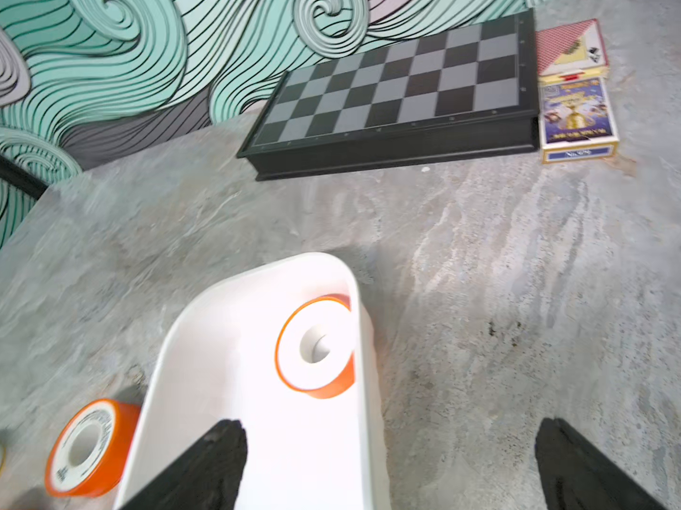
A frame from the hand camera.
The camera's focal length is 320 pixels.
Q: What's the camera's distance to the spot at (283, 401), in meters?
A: 0.265
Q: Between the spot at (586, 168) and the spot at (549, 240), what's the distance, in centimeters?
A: 8.0
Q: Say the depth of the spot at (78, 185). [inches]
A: 28.5
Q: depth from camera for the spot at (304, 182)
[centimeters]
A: 41.7
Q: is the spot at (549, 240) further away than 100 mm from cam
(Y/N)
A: Y
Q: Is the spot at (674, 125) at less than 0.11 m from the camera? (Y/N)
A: N
